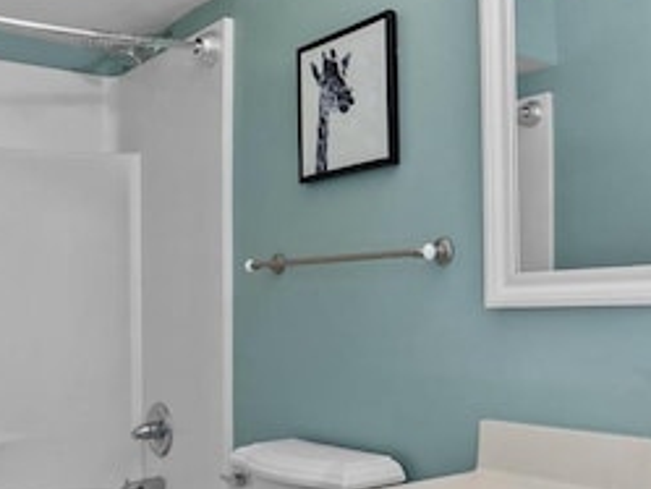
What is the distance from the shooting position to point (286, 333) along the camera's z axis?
2.06 m

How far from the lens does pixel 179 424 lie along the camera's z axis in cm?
250

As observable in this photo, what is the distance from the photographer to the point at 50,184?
2694 millimetres

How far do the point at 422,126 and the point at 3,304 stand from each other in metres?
1.55

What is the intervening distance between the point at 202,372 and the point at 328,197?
75cm

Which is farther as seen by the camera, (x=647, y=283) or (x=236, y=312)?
(x=236, y=312)

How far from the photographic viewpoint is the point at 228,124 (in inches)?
91.5

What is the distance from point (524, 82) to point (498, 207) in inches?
8.9

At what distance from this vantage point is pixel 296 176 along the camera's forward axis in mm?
2067

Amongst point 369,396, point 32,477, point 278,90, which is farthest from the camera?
point 32,477

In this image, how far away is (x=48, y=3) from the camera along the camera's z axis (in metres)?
2.52

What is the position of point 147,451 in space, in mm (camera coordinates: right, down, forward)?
(-590, 686, 2677)

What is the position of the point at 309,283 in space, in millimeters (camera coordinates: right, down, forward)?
(-40, 98, 1994)

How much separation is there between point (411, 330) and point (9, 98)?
1800 millimetres

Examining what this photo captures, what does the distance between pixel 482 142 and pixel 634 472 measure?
2.12ft

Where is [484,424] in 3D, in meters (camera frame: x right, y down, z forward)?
(0.29, 0.33, 1.52)

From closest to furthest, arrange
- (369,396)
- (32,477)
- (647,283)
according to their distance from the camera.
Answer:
(647,283) → (369,396) → (32,477)

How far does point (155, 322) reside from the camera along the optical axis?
268 centimetres

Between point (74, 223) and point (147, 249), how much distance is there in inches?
10.0

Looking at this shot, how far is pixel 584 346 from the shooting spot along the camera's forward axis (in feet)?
4.57

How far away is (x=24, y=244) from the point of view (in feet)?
8.66

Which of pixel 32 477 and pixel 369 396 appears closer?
pixel 369 396

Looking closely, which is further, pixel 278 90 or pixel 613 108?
pixel 278 90
